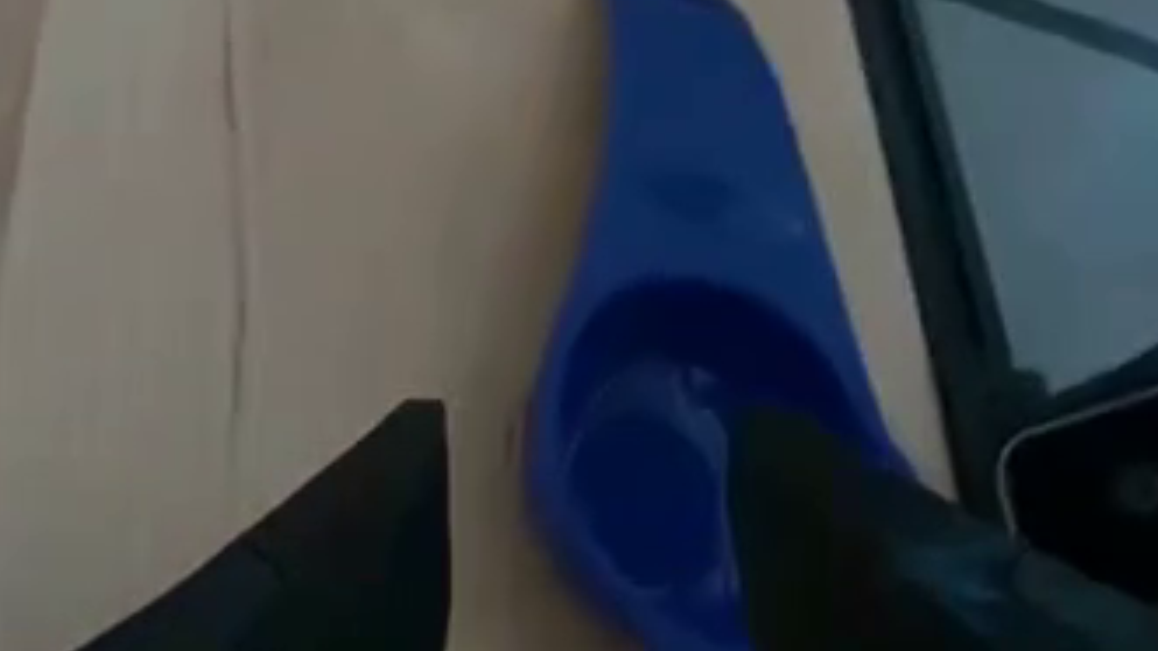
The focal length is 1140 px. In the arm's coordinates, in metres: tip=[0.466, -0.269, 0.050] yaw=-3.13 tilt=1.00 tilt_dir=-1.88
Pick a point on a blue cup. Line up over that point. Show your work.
Blue cup: at (680, 418)
Going straight down, the gripper lands at: (431, 594)
Offset right in the picture ≈ 0.029 m
Offset up in the picture ≈ 0.024 m
Picture right, in the arm's axes = (cos(yaw), sin(yaw)) = (cos(-3.13), sin(-3.13)) = (-1.000, -0.012)
Picture up, in the arm's axes = (-sin(yaw), cos(yaw)) = (0.012, -1.000)
Move = offset right × picture right + offset up × picture up = 0.029 × (-1.000, -0.012) + 0.024 × (0.012, -1.000) = (-0.029, -0.024) m
Goal = tip + move = (0.466, -0.269) + (-0.029, -0.024) = (0.437, -0.293) m
Length of the move = √((-0.029)² + (-0.024)²) = 0.038 m
Lined up before the move (within 0.02 m)? 0.038 ≥ 0.02, so no
